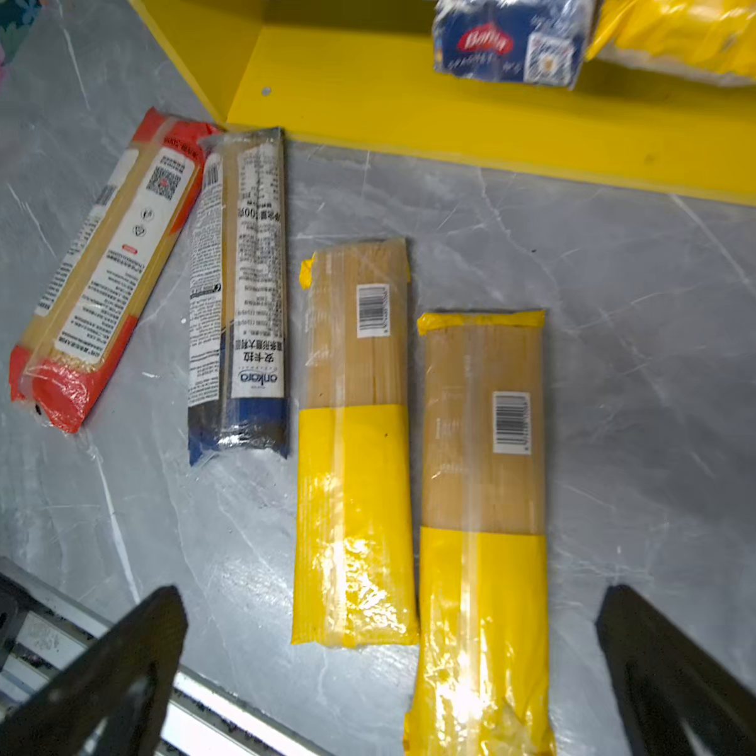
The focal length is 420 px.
| move to the yellow bag at column 729, row 43 in tool frame | 13 cm right, 12 cm up and 13 cm forward. |
